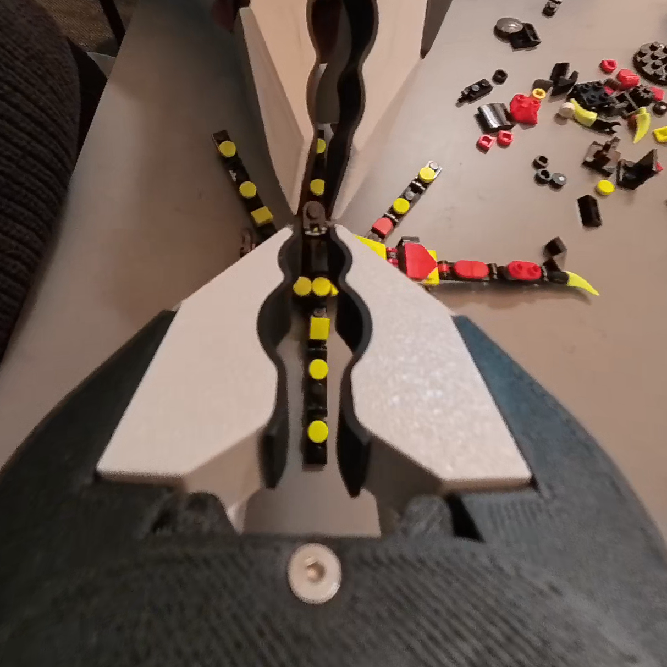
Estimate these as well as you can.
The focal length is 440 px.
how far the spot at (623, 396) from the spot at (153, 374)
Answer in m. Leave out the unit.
0.204
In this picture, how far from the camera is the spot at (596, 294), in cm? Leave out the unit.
21.3
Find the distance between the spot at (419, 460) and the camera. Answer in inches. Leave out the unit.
2.8
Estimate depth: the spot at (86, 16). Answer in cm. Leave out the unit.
107.3
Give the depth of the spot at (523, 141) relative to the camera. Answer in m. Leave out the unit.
0.236
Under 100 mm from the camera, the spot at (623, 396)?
No
